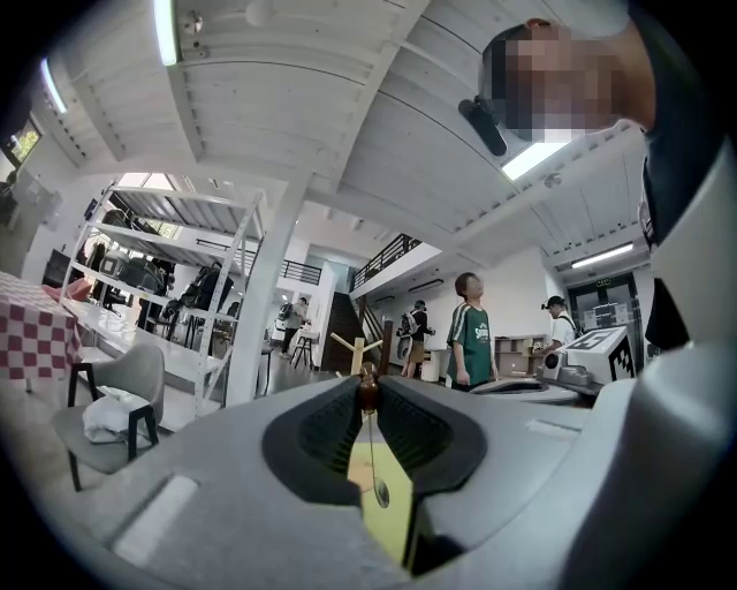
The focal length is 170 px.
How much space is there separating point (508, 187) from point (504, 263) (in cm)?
193.4

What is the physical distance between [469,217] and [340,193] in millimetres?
2055

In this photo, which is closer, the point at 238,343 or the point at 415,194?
the point at 238,343

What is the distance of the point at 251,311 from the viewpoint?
1.436 meters

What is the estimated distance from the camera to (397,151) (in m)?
1.641

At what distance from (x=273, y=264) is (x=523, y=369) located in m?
4.035

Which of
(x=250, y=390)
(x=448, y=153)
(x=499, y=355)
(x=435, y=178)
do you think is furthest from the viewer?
(x=499, y=355)

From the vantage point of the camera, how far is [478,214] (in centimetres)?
235.8

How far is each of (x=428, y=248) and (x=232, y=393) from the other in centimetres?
393.7

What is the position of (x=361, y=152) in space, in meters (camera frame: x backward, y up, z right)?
(-1.710, 1.664, -0.079)

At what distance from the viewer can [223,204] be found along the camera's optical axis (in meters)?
1.119

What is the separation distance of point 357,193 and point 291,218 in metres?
1.070

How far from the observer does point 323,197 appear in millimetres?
2155

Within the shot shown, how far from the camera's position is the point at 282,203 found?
176.7 cm

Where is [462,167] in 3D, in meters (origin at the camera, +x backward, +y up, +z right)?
(-1.672, 1.529, 1.140)

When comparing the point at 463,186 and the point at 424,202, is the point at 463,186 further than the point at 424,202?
No

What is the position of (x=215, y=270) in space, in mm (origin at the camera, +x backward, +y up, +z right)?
(-974, 167, -1049)

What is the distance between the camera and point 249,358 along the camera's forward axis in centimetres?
134.5

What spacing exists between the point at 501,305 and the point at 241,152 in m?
5.183

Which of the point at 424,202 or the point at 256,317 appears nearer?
the point at 256,317

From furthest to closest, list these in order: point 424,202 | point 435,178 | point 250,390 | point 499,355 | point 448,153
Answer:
point 499,355
point 424,202
point 435,178
point 448,153
point 250,390

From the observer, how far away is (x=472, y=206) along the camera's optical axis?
223.2 centimetres

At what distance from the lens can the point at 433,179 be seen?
1931mm
